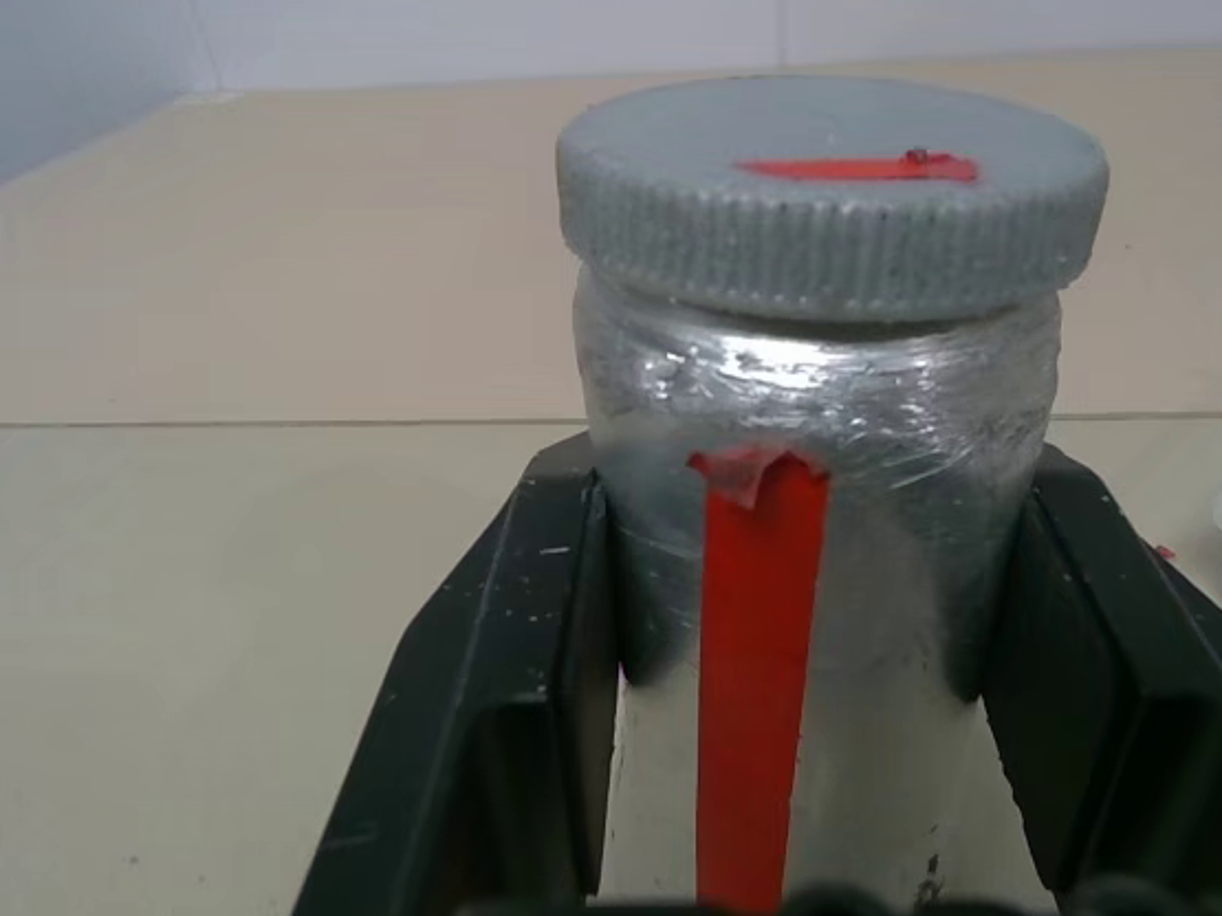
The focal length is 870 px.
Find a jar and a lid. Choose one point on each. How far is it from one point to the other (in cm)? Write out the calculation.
Jar: at (826, 263), depth ≈ 5.7 cm
Lid: at (842, 199), depth ≈ 5.7 cm
Offset in the image plane ≈ 0.4 cm
Depth offset = 5.7 - 5.7 = 0.0 cm
Straight-line distance = √(offset in the image plane² + depth offset²) = √(0.4² + 0.0²) = 0.4 cm
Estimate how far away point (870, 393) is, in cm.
6.1
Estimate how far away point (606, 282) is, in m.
0.067
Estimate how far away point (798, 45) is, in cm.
57.6
